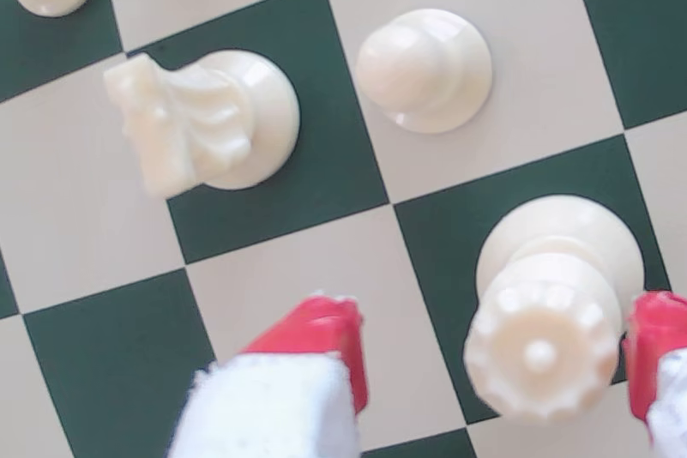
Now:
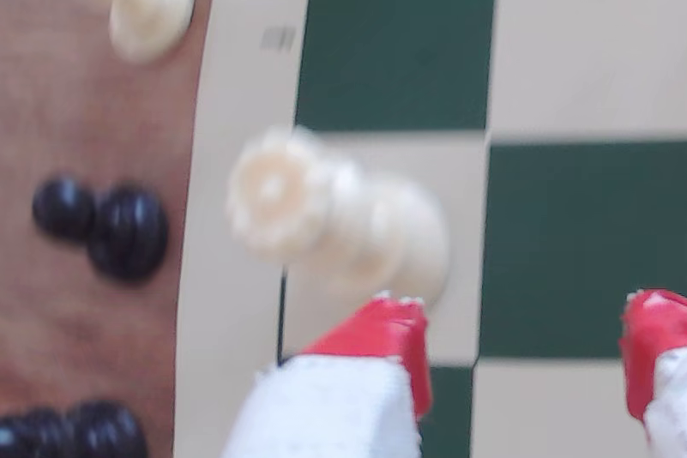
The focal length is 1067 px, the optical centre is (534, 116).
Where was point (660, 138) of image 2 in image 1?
[150, 284]
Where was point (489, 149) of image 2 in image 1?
[25, 321]
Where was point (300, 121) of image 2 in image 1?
out of view
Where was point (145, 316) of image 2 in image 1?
out of view
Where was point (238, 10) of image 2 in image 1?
out of view
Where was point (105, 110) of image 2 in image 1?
out of view
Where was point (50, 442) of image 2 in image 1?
out of view
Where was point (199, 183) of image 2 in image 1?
out of view
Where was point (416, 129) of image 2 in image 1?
out of view
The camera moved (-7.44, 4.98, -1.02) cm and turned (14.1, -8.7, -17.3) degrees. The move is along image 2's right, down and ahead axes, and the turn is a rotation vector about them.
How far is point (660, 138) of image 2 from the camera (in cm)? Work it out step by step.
In image 1: (150, 284)
Lens distortion: too large to triangulate
Depth ≈ 18.1 cm
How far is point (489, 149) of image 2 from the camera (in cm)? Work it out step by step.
In image 1: (25, 321)
Lens distortion: too large to triangulate
Depth ≈ 18.5 cm
